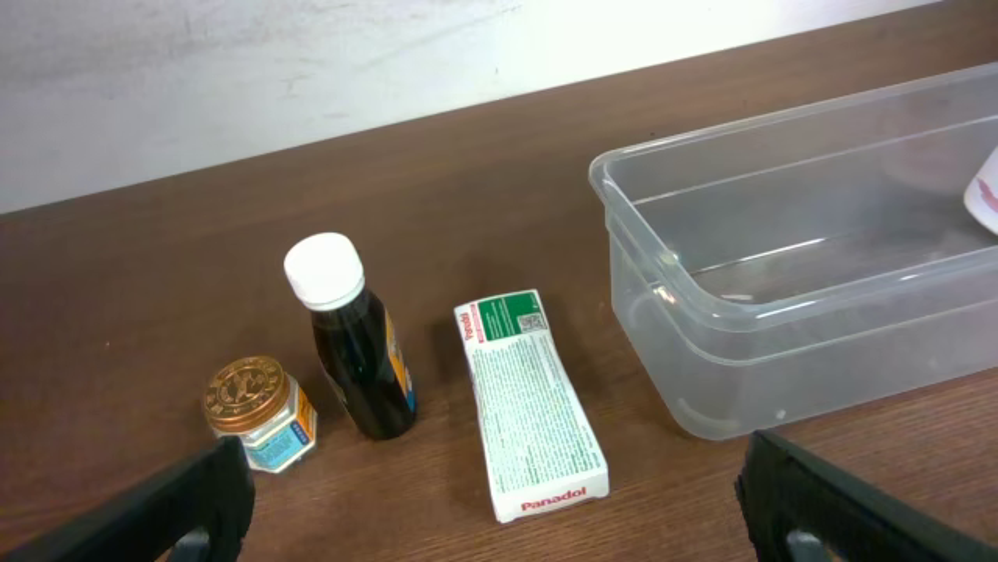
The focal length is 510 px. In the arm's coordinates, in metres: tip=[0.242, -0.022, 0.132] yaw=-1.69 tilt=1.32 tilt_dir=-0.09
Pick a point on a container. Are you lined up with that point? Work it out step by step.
Container: at (805, 252)
Where the gripper would land if it went straight down: below the image
Offset right in the image ≈ 0.188 m
Offset up in the image ≈ 0.219 m
Image right, in the arm's axes = (cos(yaw), sin(yaw)) = (cos(-1.69), sin(-1.69)) = (-0.119, -0.993)
Image up, in the arm's axes = (-sin(yaw), cos(yaw)) = (0.993, -0.119)
Move = offset right × image right + offset up × image up = 0.188 × (-0.119, -0.993) + 0.219 × (0.993, -0.119) = (0.195, -0.213) m
New position = tip + move = (0.242, -0.022) + (0.195, -0.213) = (0.437, -0.235) m
Length of the move = √(0.195² + (-0.213)²) = 0.289 m
Lined up (within 0.02 m)? 0.289 ≥ 0.02, so no
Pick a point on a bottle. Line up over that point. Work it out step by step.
Bottle: at (351, 322)
Where the gripper would land if it went straight down: below the image
Offset right in the image ≈ -0.072 m
Offset up in the image ≈ 0.106 m
Image right, in the arm's axes = (cos(yaw), sin(yaw)) = (cos(-1.69), sin(-1.69)) = (-0.119, -0.993)
Image up, in the arm's axes = (-sin(yaw), cos(yaw)) = (0.993, -0.119)
Move = offset right × image right + offset up × image up = -0.072 × (-0.119, -0.993) + 0.106 × (0.993, -0.119) = (0.114, 0.059) m
New position = tip + move = (0.242, -0.022) + (0.114, 0.059) = (0.356, 0.037) m
Length of the move = √(0.114² + 0.059²) = 0.128 m
Lined up before the move (within 0.02 m)? 0.128 ≥ 0.02, so no
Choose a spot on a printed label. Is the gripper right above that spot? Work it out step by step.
Printed label: at (396, 359)
Where the gripper would land if it went straight down: below the image
Offset right in the image ≈ -0.063 m
Offset up in the image ≈ 0.116 m
Image right, in the arm's axes = (cos(yaw), sin(yaw)) = (cos(-1.69), sin(-1.69)) = (-0.119, -0.993)
Image up, in the arm's axes = (-sin(yaw), cos(yaw)) = (0.993, -0.119)
Move = offset right × image right + offset up × image up = -0.063 × (-0.119, -0.993) + 0.116 × (0.993, -0.119) = (0.123, 0.049) m
New position = tip + move = (0.242, -0.022) + (0.123, 0.049) = (0.365, 0.027) m
Length of the move = √(0.123² + 0.049²) = 0.132 m
Lined up (within 0.02 m)? 0.132 ≥ 0.02, so no
